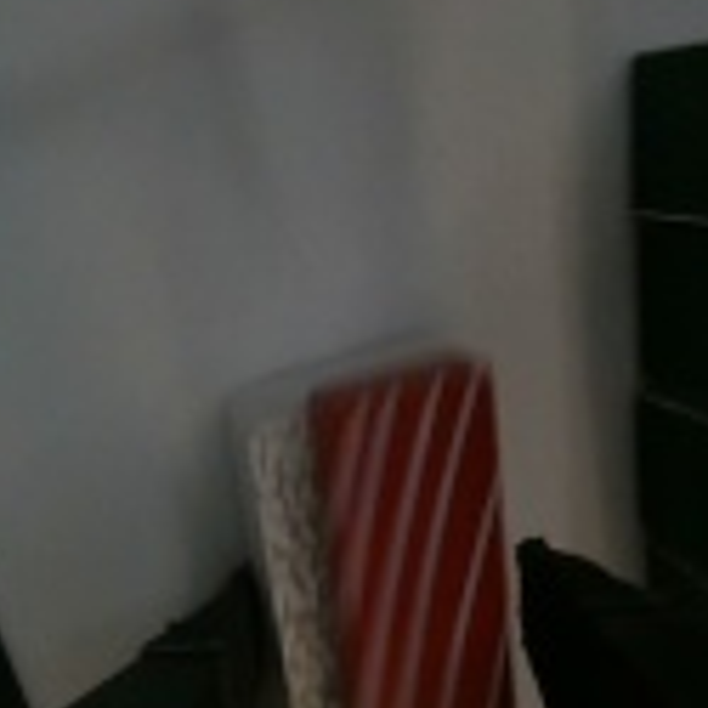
### Would you say the white cutting board at [48, 127] or the point at [552, 455] is farther from the camera? Use a full sentence.
Checking the white cutting board at [48, 127] against the point at [552, 455], the farther from the camera turns out to be the point at [552, 455].

### What's the range from the camera to the point at [178, 574]? Use a full sentence.
The range from the camera to the point at [178, 574] is 14.8 centimeters.

### Distance of the point at [70, 620] from the lens? Use a full sentence.
In camera coordinates, the point at [70, 620] has a depth of 14.5 centimeters.

### depth of the point at [87, 512]
Use a full sentence.
Relative to the camera, the point at [87, 512] sits at a depth of 14.5 centimeters.

